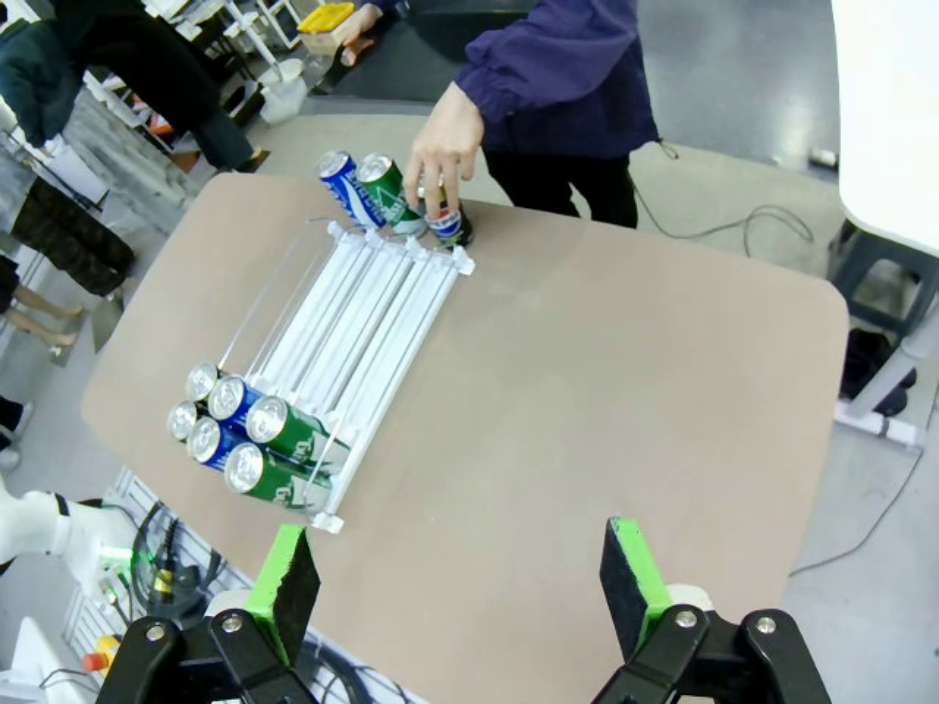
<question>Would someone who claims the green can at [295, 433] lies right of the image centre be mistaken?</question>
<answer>yes</answer>
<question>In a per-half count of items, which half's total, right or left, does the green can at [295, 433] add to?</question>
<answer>left</answer>
